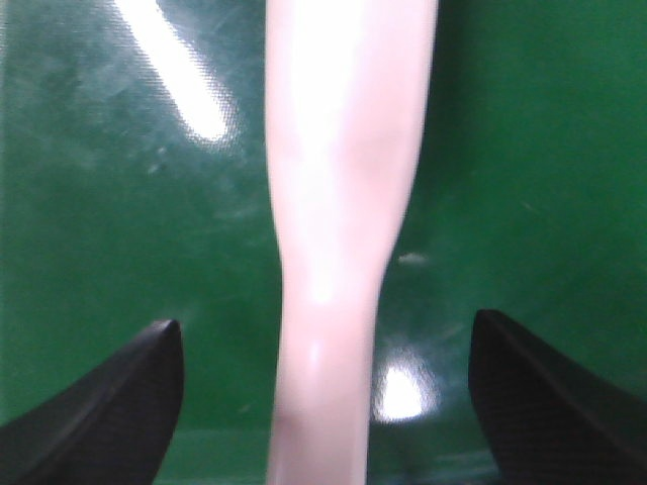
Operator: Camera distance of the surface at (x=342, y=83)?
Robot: 11.7 centimeters
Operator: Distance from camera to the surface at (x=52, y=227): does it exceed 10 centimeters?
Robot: yes
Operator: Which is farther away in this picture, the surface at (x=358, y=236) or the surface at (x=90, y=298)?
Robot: the surface at (x=90, y=298)
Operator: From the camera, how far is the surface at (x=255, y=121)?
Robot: 17.8 centimeters
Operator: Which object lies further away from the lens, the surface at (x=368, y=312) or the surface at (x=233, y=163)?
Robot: the surface at (x=233, y=163)
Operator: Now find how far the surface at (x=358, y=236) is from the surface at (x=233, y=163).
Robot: 7.5 centimeters
